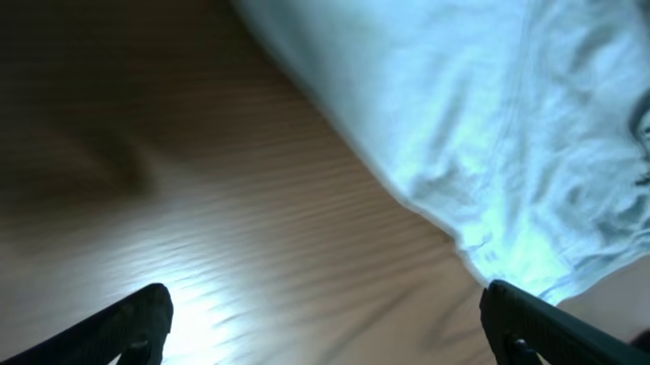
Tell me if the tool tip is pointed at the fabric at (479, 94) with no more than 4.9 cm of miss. no
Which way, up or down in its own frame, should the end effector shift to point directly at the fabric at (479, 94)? You'd move up.
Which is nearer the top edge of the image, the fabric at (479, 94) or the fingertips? The fabric at (479, 94) is closer to the top edge than the fingertips.
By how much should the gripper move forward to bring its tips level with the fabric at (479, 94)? Looks like 12.9 cm.
